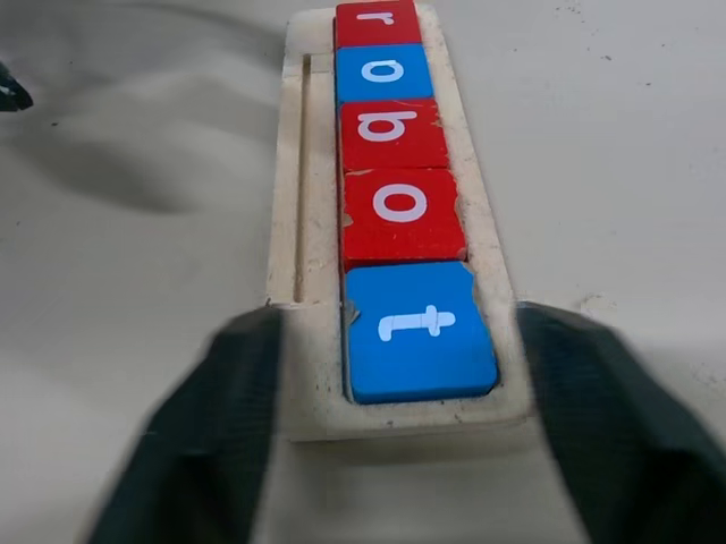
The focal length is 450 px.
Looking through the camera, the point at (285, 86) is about 15 cm away.
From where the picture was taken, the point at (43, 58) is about 17 cm away.
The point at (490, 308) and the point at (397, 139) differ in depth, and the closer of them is the point at (490, 308).
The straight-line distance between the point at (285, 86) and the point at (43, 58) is 10 cm.
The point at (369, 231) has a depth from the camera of 11 cm.
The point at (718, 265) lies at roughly 11 cm from the camera.
